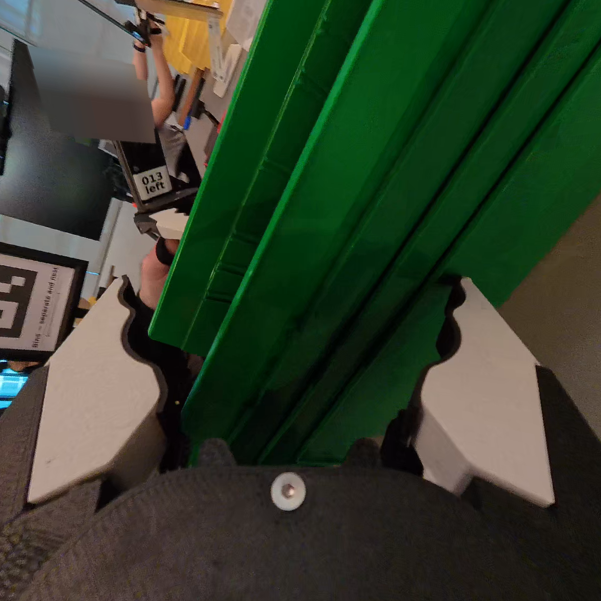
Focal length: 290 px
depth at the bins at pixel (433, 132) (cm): 9
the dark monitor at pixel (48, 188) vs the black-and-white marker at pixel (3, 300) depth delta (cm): 239
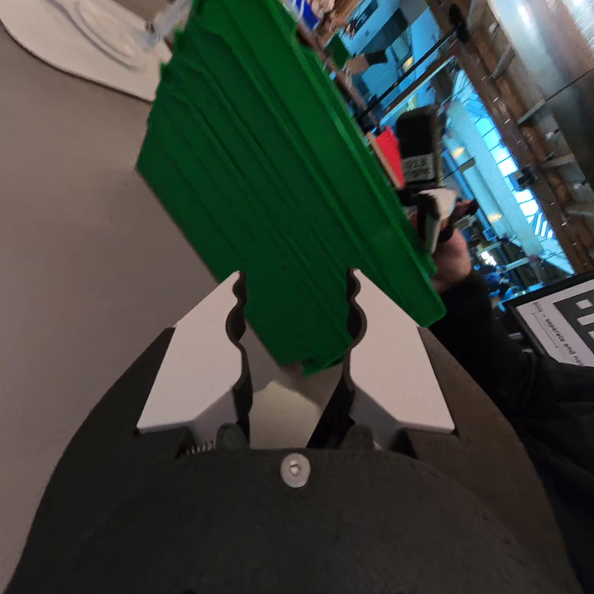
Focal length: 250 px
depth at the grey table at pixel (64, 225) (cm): 19
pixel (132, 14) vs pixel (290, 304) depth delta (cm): 14
